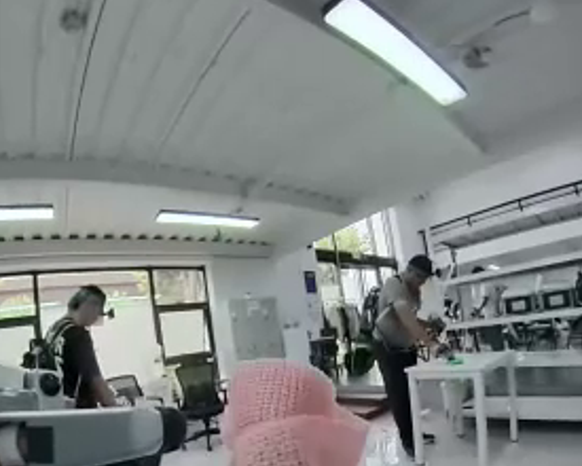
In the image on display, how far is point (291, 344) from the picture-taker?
498.1 centimetres

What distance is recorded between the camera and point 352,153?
3373mm

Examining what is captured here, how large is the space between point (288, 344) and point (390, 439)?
2.651 m

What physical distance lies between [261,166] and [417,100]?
156.3 cm

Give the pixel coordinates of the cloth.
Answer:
(288, 435)

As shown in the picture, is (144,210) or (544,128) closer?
(544,128)

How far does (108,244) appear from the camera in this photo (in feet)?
13.019

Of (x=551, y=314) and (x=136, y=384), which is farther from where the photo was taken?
(x=136, y=384)

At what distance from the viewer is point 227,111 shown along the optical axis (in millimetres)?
2519

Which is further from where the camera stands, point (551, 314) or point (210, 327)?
point (210, 327)

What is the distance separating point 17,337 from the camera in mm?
3090

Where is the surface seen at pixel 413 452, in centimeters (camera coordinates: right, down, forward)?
(104.9, 171.4, 209.9)

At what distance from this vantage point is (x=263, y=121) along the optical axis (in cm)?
270.7

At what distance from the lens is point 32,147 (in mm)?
2221

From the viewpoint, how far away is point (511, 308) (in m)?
2.459

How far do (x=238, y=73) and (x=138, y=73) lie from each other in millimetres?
627

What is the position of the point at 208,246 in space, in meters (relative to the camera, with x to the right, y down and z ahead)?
(-1.240, 0.175, 4.844)

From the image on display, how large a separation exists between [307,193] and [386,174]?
956mm
